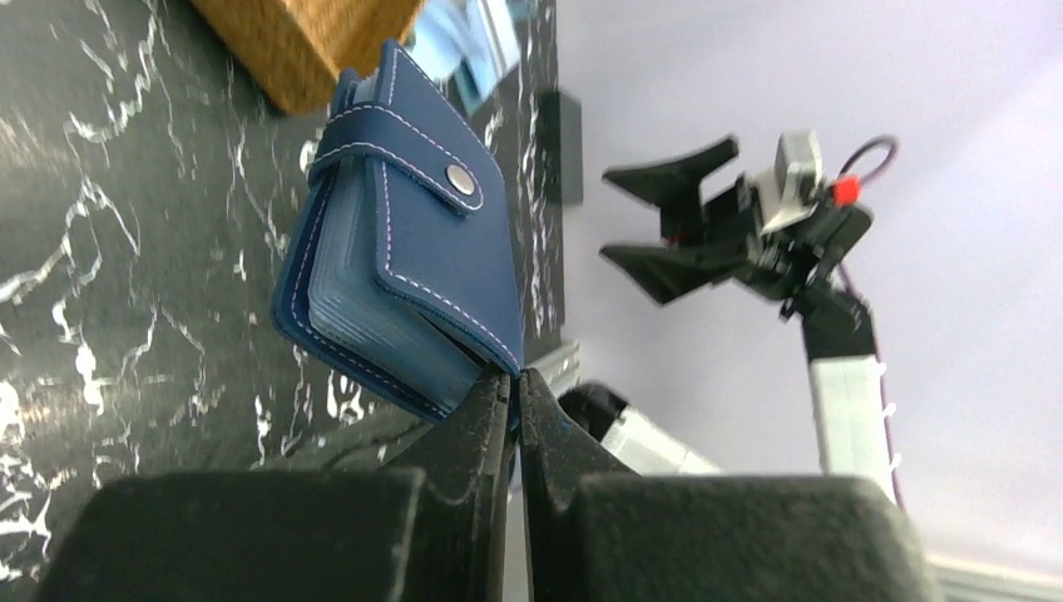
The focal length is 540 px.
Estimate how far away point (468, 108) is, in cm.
58.9
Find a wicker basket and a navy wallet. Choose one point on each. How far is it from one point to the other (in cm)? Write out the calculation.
Wicker basket: at (293, 38), depth ~ 30.5 cm
Navy wallet: at (396, 297), depth ~ 11.2 cm
Offset in the image plane ~ 18.2 cm
Depth offset = 30.5 - 11.2 = 19.3 cm
Total distance = sqrt(offset in the image plane**2 + depth offset**2) = sqrt(18.2**2 + 19.3**2) = 26.5 cm
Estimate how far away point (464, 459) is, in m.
0.080
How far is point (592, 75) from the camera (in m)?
0.861
